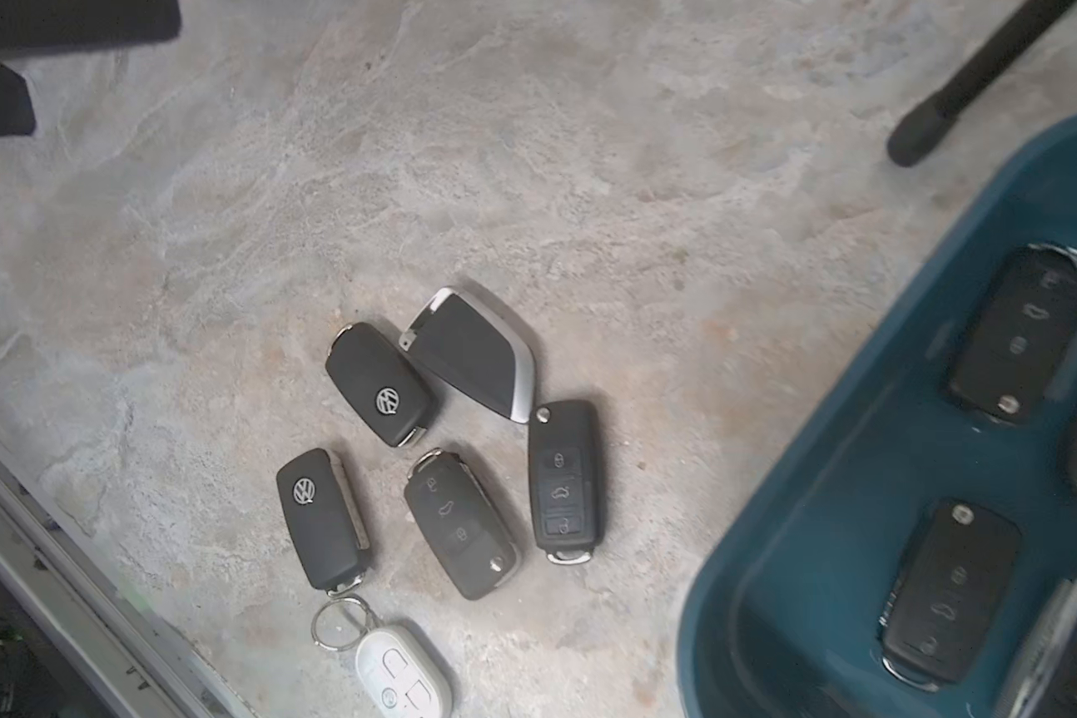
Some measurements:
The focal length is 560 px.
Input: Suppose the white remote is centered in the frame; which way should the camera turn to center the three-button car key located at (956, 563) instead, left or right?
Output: right
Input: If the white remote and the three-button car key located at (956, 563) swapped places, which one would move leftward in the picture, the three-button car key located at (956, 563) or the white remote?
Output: the three-button car key
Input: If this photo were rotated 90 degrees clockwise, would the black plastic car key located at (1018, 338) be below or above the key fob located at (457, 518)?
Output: below
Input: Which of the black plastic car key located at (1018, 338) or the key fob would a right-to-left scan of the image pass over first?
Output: the black plastic car key
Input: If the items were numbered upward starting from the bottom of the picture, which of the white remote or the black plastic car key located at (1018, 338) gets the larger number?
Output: the black plastic car key
